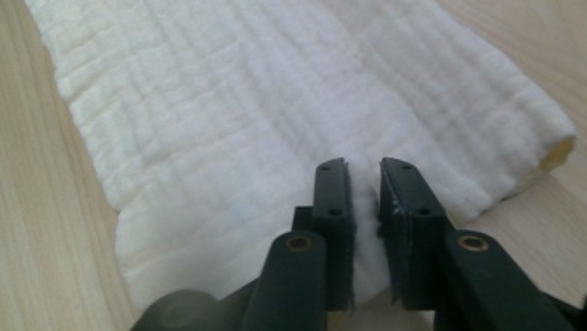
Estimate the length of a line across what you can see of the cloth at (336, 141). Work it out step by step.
Actual size: about 14.8 cm
Endpoints: (85, 141), (573, 141)
Size in pixels = 573 - 85 = 488 px
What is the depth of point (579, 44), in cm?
13.2
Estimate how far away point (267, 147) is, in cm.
10.7
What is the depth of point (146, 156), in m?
0.107
